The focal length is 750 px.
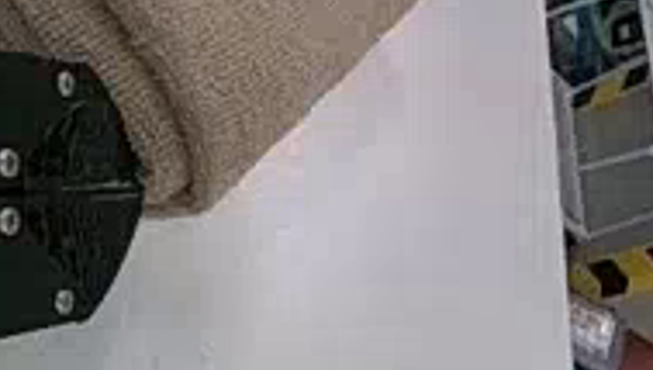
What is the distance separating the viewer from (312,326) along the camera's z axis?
0.280 metres

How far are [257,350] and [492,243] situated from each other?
0.529ft

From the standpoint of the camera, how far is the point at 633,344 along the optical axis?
253.8 centimetres

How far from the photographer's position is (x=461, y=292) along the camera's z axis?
1.143ft

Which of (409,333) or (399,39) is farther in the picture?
(399,39)

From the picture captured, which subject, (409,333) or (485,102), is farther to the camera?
(485,102)

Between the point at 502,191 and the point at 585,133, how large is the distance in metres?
2.154

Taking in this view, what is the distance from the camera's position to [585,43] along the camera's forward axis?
2550 millimetres

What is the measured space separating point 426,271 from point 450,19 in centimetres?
15.6

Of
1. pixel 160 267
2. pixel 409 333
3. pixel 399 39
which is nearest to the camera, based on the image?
pixel 160 267

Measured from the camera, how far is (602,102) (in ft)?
7.837

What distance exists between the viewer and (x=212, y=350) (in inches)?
9.72

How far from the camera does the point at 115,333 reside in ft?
0.743

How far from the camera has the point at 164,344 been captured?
23.6 centimetres

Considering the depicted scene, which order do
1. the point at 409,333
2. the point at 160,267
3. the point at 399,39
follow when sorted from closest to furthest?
the point at 160,267 → the point at 409,333 → the point at 399,39

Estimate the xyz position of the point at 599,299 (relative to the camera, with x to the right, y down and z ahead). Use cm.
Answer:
(82.9, 34.6, 220.8)

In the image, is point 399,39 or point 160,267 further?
point 399,39

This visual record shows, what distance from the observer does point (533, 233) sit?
16.01 inches

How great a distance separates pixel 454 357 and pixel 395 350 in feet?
0.126

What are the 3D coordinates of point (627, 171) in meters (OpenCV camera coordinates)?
(0.906, -0.042, 2.186)

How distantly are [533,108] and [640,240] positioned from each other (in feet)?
6.002

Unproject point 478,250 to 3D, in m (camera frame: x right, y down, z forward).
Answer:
(0.076, 0.033, 0.367)

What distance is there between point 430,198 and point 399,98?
51 mm
